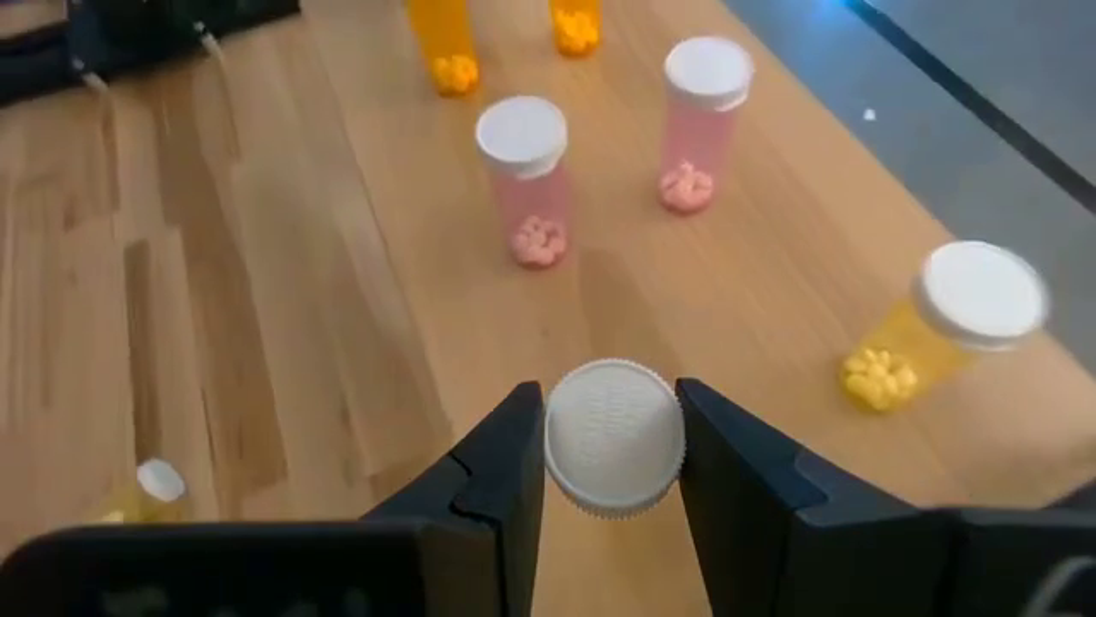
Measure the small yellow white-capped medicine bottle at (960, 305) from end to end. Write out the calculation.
True size ≈ 6.3 cm
Edges: (841, 367), (1033, 268)
Apparent size = √((1033 - 841)² + (367 - 268)²) = 216 px
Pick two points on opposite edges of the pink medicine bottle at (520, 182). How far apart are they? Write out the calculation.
True size ≈ 2.3 cm
Edges: (492, 184), (566, 180)
Apparent size = √((566 - 492)² + (184 - 180)²) = 74 px
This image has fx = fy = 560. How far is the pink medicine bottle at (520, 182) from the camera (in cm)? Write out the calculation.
Distance = focal length · true size / apparent size = 560 · 2.3 / 74 = 17.4 cm
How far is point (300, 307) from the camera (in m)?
0.381
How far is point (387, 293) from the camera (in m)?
0.382
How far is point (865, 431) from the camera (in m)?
0.176
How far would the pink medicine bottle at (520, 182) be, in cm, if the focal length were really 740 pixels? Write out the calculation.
Distance = focal length · true size / apparent size = 740 · 2.3 / 74 = 23.0 cm
